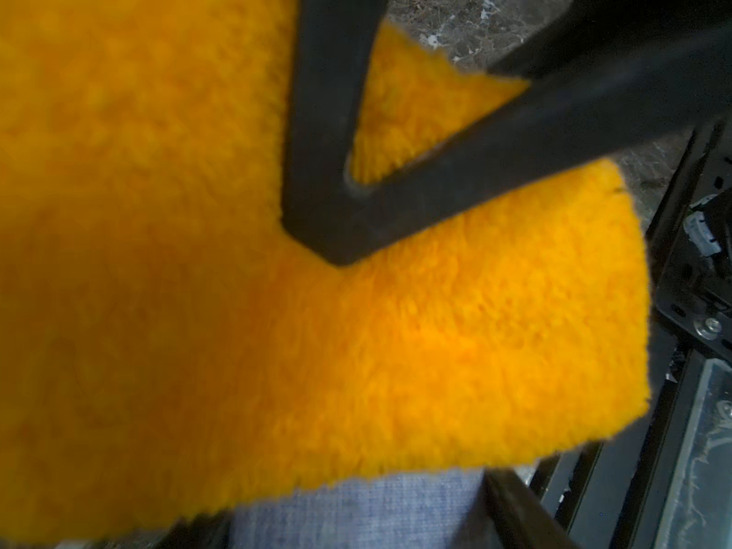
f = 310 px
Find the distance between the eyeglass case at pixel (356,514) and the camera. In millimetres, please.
62
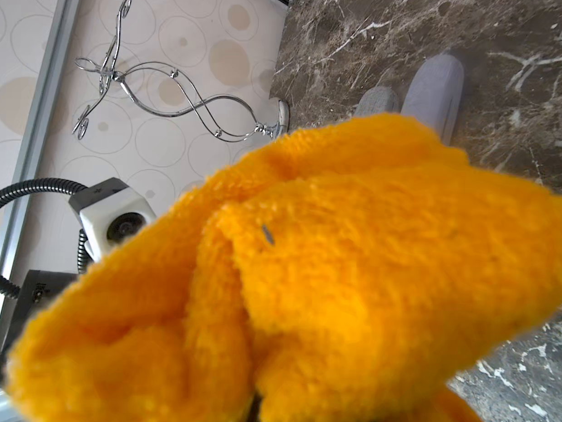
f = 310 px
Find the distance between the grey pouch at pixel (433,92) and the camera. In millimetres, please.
290
